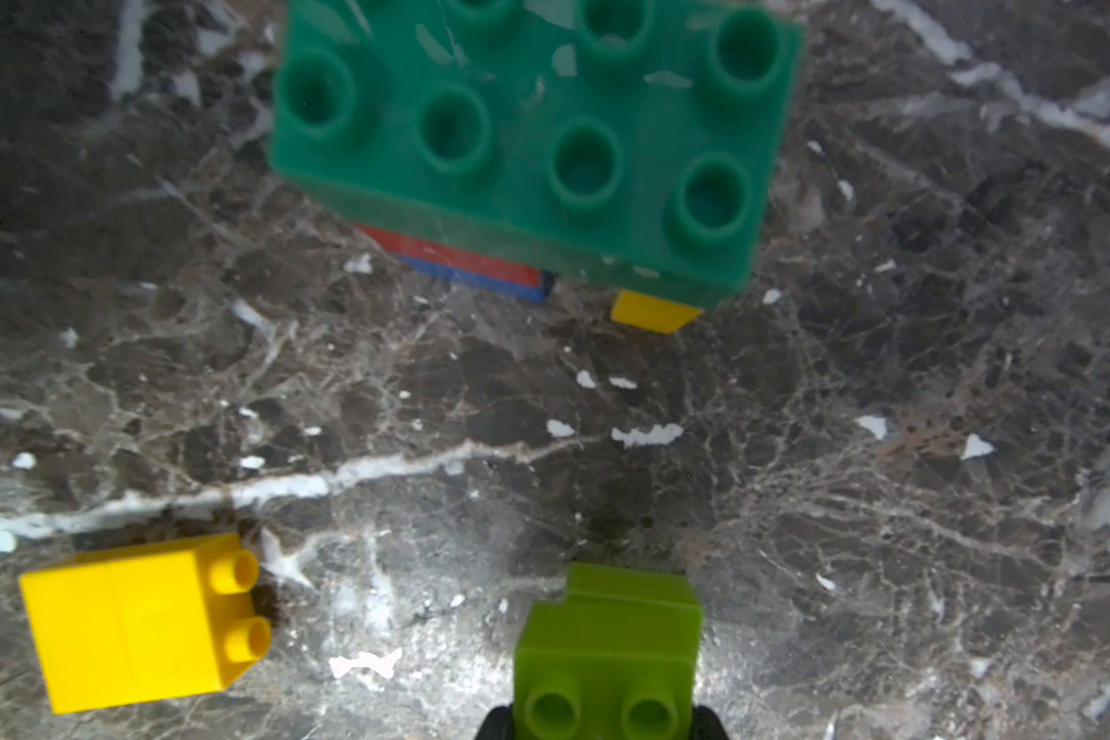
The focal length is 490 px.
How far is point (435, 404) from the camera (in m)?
0.123
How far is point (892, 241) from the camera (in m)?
0.123
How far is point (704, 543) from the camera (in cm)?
12.9
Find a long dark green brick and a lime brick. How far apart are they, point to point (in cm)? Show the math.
Long dark green brick: at (533, 137), depth ≈ 6.1 cm
Lime brick: at (609, 676), depth ≈ 8.5 cm
Offset in the image plane ≈ 7.4 cm
Depth offset = 8.5 − 6.1 = 2.4 cm
Distance = √(offset in the image plane² + depth offset²) = √(7.4² + 2.4²) = 7.8 cm
